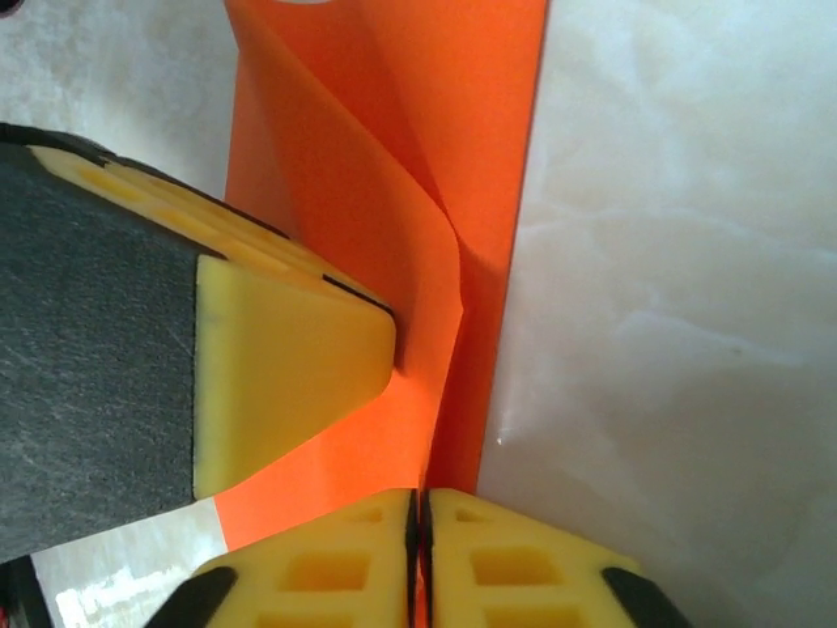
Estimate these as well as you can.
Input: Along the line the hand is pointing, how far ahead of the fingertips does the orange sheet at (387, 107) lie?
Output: About 4.0 centimetres
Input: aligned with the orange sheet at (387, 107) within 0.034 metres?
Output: No
